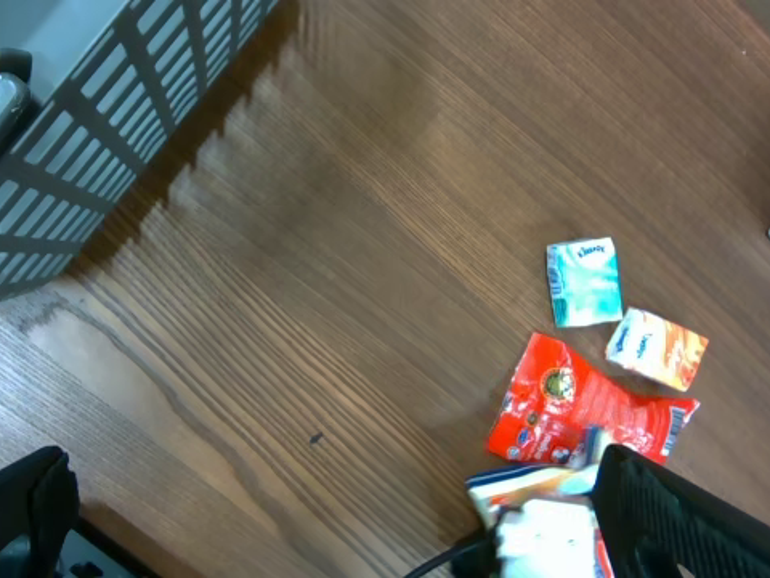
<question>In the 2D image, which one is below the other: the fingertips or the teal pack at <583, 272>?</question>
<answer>The fingertips appear below the teal pack at <583, 272> in the 2D image.</answer>
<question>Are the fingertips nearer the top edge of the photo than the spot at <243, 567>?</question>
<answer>Yes.</answer>
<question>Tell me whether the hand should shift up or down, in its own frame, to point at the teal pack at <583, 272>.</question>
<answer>Move the gripper down.</answer>
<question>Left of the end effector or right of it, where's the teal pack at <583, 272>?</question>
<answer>Pretty sure it's right.</answer>
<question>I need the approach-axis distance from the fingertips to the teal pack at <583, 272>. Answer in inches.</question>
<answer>Close to 13.0 inches.</answer>
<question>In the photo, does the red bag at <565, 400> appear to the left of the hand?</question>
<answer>no</answer>
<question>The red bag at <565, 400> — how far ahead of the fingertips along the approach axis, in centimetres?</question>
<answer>The red bag at <565, 400> is 30.5 centimetres ahead.</answer>
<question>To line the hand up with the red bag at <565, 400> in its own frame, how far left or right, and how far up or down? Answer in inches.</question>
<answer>Move 8.1 inches right and 8.7 inches down.</answer>
